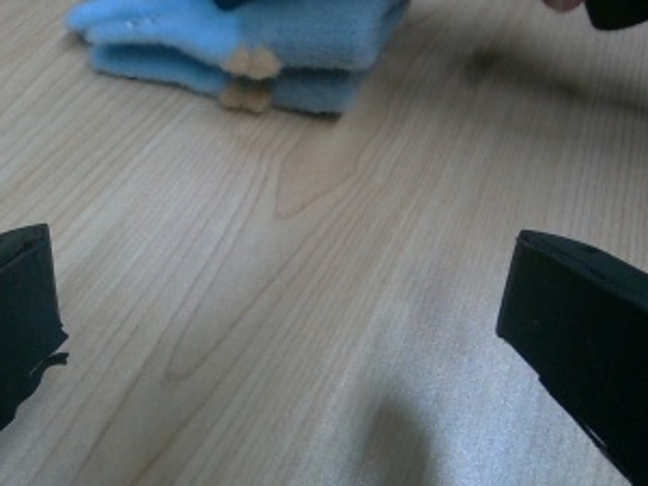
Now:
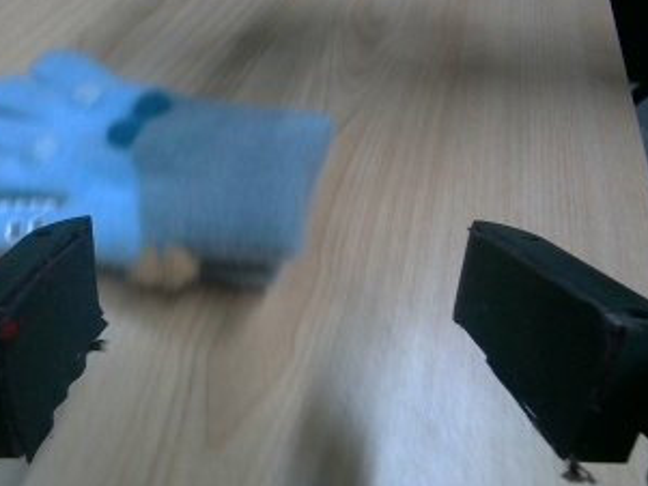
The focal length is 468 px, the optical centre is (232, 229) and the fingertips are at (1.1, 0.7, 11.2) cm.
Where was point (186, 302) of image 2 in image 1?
[268, 121]
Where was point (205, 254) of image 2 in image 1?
[288, 59]
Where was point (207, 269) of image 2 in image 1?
[289, 80]
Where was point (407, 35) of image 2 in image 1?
out of view
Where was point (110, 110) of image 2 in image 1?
out of view
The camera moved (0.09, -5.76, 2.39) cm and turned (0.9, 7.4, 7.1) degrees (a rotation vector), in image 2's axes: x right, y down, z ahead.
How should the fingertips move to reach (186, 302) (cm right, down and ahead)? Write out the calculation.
Same point in image 1: (268, 121)
Lens distortion: small
With the camera's turn undone = (268, 121) rotated by (-0.9, -7.4, -7.1) degrees = (194, 129)
Parallax in y = 129 - 302 = -173 px
Pixels from centre = 129 - 229 = -100 px
Depth = (focal length · move down - pixels from centre · move ahead) / parallax = (468 · (-5.76) - (-100) · 2.39) / (-173) = (-2695.68 - (-239)) / (-173) = -2456.68 / (-173) = 14.2 cm
Right of the camera = (x - centre x) · depth / focal length = (186 - 232) · 14.2 / 468 = -1.4 cm
Down from the camera = (y - centre y) · depth / focal length = (302 - 229) · 14.2 / 468 = 2.2 cm
From the fingertips = (right, down, depth) - fingertips = (-1.4, 2.2, 14.2) - (1.1, 0.7, 11.2) = (-2.5, 1.5, 3.0) cm
Would the fingertips close on that exact spot? no
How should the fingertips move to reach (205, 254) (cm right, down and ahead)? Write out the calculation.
Same point in image 1: (288, 59)
Lens distortion: small
With the camera's turn undone = (288, 59) rotated by (-0.9, -7.4, -7.1) degrees = (207, 66)
Parallax in y = 66 - 254 = -188 px
Pixels from centre = 66 - 229 = -163 px
Depth = (focal length · move down - pixels from centre · move ahead) / parallax = (468 · (-5.76) - (-163) · 2.39) / (-188) = (-2695.68 - (-389.57)) / (-188) = -2306.11 / (-188) = 12.3 cm
Right of the camera = (x - centre x) · depth / focal length = (205 - 232) · 12.3 / 468 = -0.7 cm
Down from the camera = (y - centre y) · depth / focal length = (254 - 229) · 12.3 / 468 = 0.7 cm
From the fingertips = (right, down, depth) - fingertips = (-0.7, 0.7, 12.3) - (1.1, 0.7, 11.2) = (-1.8, 0.0, 1.1) cm
Would the fingertips close on that exact spot? maybe
